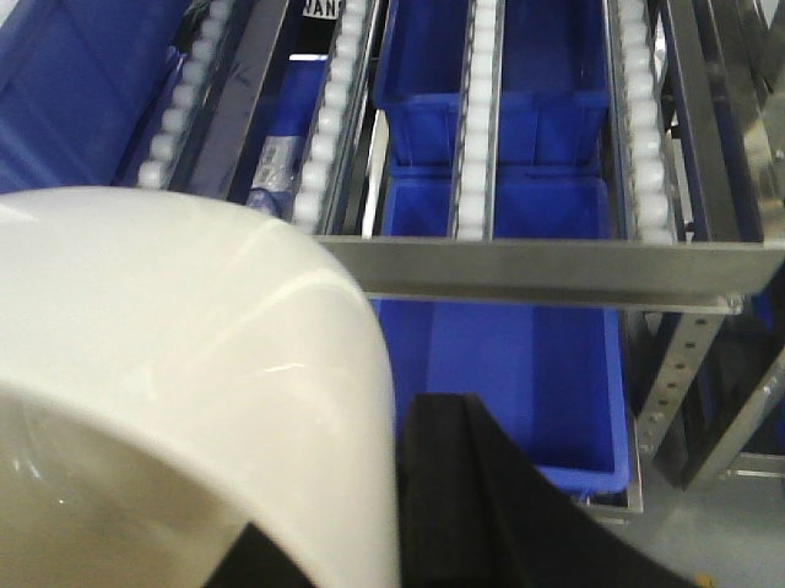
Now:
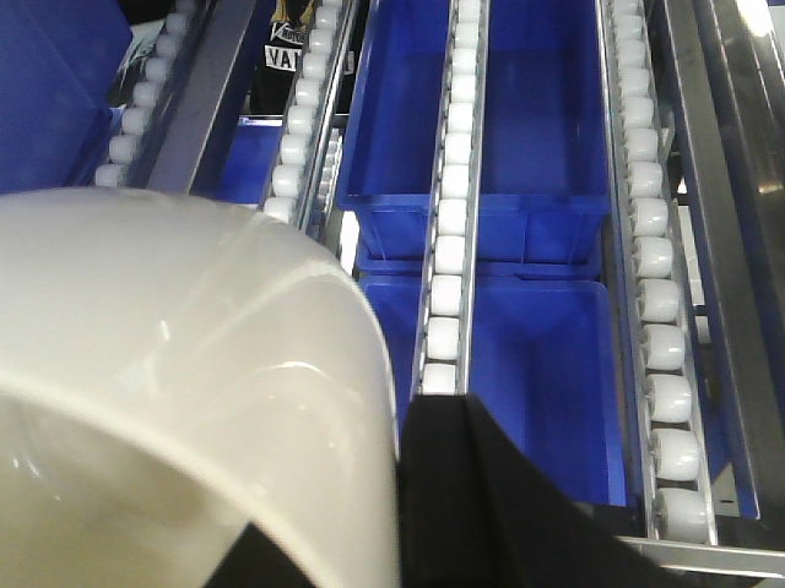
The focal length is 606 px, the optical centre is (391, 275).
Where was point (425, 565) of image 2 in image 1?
on the gripper
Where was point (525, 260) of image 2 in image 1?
[535, 161]
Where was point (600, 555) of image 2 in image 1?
on the gripper
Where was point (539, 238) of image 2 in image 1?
[548, 136]
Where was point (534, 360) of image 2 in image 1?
hidden
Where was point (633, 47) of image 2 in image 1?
out of view
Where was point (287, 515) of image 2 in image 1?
on the gripper
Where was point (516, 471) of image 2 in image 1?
on the gripper
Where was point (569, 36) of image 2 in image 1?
out of view
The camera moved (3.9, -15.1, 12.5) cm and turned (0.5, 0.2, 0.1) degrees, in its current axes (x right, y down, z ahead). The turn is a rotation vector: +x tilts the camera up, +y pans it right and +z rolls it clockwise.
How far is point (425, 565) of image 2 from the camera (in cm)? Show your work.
Match in image 1: it moves with the camera, so can't triangulate
Depth ≈ 7.7 cm
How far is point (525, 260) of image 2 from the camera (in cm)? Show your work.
Match in image 1: (535, 161)
Lens distortion: small
With the camera's turn undone = (535, 161) rotated by (-0.5, -0.2, -0.1) degrees = (532, 166)
Parallax in y = 166 - 260 = -94 px
Pixels from centre = 166 - 275 = -109 px
Depth = (focal length × move down - pixels from centre × move ahead) / parallax = (606 × (-15.1) - (-109) × 12.5) / (-94) = (-9150.6 - (-1362.5)) / (-94) = -7788.1 / (-94) = 82.9 cm
